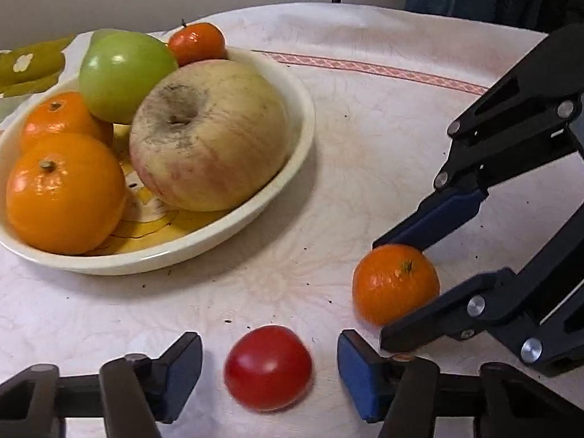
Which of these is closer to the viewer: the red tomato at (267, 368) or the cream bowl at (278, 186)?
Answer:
The red tomato sits closer.
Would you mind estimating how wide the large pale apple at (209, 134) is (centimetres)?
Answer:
About 7.1 centimetres.
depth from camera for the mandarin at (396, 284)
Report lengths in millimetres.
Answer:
158 millimetres.
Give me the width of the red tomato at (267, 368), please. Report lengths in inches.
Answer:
1.3 inches
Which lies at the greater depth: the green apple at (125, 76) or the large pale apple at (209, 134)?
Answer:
The green apple is the more distant one.
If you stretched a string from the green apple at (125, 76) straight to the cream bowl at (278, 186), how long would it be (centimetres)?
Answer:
Close to 9.7 centimetres.
